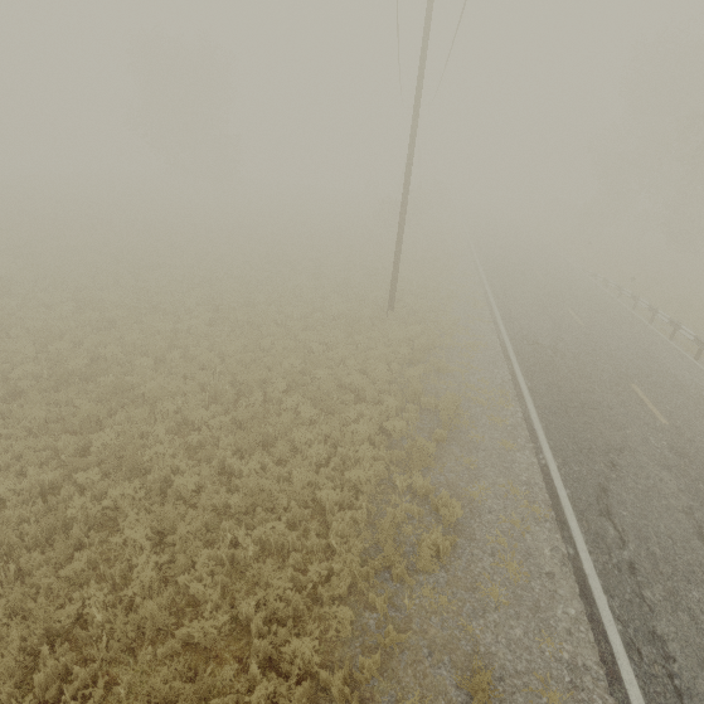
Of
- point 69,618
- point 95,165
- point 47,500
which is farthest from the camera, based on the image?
point 95,165

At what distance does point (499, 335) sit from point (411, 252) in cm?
1382

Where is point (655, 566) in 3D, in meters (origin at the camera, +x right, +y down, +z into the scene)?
(5.40, 3.80, 7.33)

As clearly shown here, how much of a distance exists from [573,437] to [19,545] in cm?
1193

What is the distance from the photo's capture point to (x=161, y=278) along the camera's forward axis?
18.2 meters

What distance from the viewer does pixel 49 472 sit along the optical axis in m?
7.79

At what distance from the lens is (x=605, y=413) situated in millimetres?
11644

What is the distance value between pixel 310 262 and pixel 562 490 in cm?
1742

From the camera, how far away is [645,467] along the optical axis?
9661mm

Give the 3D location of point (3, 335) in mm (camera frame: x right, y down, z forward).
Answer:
(-10881, -526, 12416)

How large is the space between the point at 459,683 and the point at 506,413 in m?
7.23

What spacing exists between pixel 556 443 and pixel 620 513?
218 centimetres

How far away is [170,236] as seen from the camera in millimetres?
26028

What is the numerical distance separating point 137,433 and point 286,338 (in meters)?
6.20

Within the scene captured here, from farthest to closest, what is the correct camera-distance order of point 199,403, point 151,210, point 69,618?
point 151,210 > point 199,403 > point 69,618

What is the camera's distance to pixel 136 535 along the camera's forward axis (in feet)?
21.8

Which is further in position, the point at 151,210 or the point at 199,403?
the point at 151,210

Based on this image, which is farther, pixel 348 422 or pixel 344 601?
pixel 348 422

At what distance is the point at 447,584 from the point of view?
6.86m

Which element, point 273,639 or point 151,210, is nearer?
point 273,639
